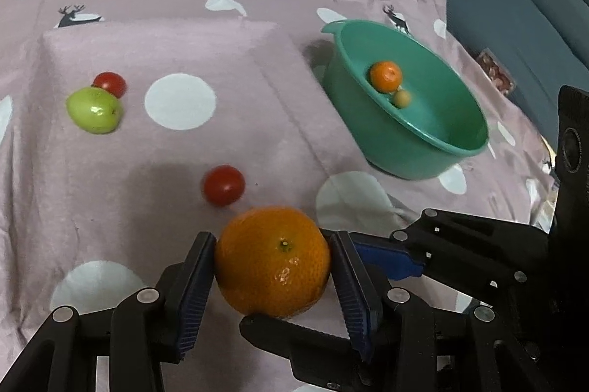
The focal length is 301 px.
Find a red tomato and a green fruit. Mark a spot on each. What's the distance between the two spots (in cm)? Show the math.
Red tomato: at (222, 185), depth ≈ 20.8 cm
Green fruit: at (95, 111), depth ≈ 20.3 cm
Difference in the image plane ≈ 11.7 cm
Depth difference = 20.8 - 20.3 = 0.5 cm
Total distance = √(difference in the image plane² + depth difference²) = √(11.7² + 0.5²) = 11.7 cm
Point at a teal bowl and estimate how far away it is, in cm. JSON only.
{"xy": [419, 161], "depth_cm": 25.2}
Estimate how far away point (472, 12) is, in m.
0.615
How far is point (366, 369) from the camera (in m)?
0.070
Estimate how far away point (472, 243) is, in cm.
11.9
